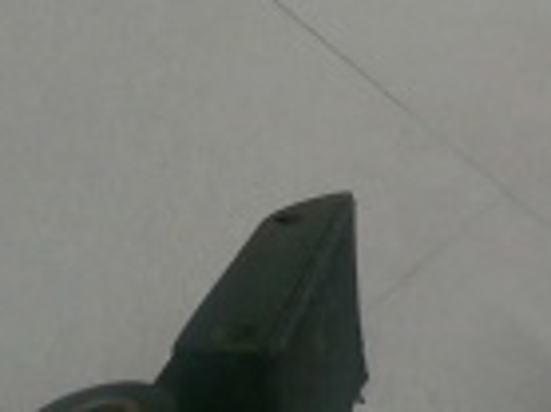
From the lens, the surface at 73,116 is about eight inches away.
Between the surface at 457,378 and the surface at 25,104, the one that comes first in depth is the surface at 457,378.
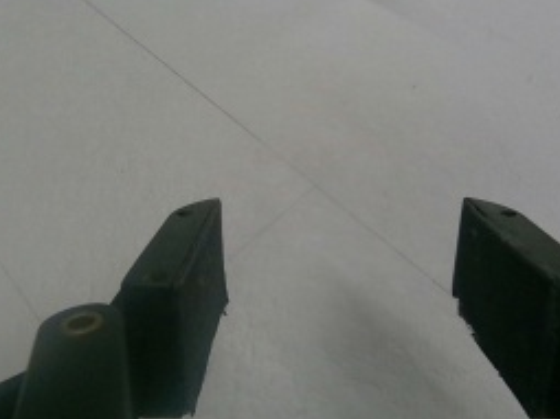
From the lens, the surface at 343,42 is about eight inches away.
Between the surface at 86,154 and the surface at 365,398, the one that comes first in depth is the surface at 365,398.
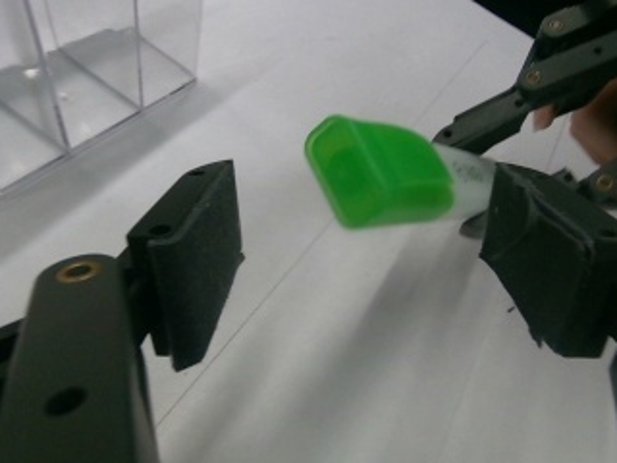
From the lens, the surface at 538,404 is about seven inches away.
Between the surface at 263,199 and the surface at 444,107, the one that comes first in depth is the surface at 263,199.
